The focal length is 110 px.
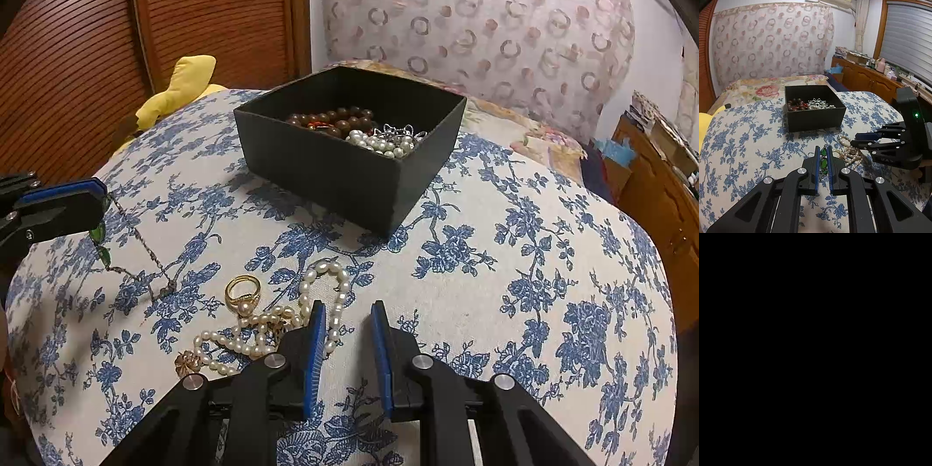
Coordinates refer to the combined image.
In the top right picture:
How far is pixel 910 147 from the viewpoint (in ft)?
0.361

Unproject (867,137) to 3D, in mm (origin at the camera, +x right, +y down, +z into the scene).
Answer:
(109, 43, 212)

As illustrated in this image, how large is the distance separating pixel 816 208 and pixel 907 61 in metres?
1.979

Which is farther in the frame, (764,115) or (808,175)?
(764,115)

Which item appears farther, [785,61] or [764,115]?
[785,61]

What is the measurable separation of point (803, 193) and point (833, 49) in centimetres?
246.7

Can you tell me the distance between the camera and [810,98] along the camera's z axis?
333 mm

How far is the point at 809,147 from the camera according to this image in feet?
0.699

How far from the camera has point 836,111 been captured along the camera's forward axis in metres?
0.234

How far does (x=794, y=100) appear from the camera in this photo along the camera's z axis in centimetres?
31.8

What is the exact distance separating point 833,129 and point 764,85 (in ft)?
3.676

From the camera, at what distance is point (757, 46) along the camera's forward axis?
141.7 cm

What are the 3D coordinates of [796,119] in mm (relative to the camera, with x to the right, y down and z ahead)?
(-38, 5, 217)

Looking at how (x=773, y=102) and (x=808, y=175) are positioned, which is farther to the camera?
(x=773, y=102)

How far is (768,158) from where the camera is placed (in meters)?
0.180

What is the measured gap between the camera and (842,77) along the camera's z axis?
6.228 ft

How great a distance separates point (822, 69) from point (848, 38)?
95.8cm
